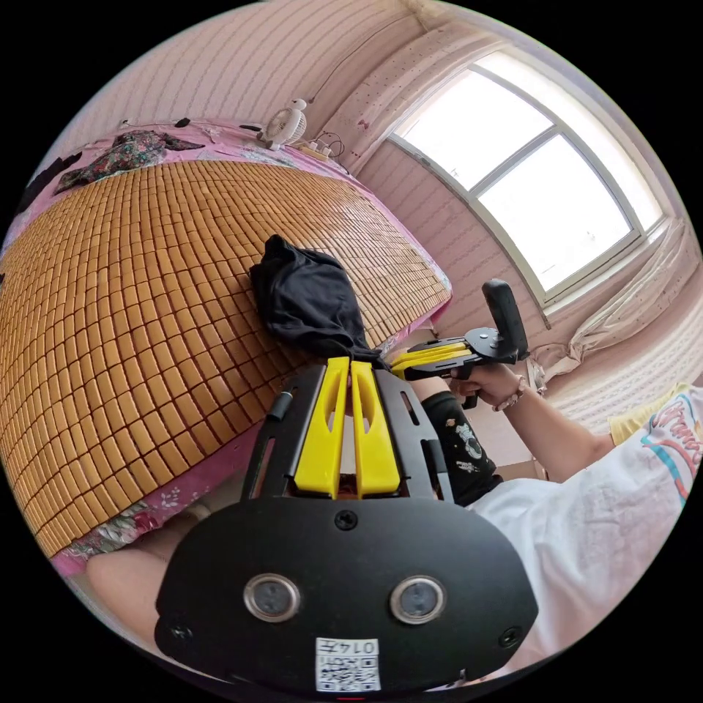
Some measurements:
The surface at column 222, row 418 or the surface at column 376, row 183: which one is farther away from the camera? the surface at column 376, row 183
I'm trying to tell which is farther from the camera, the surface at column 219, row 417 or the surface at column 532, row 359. the surface at column 532, row 359
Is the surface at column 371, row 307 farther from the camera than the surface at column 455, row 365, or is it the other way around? the surface at column 371, row 307
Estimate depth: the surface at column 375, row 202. 1134 millimeters
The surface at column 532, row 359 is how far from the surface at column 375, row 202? 1851 millimeters
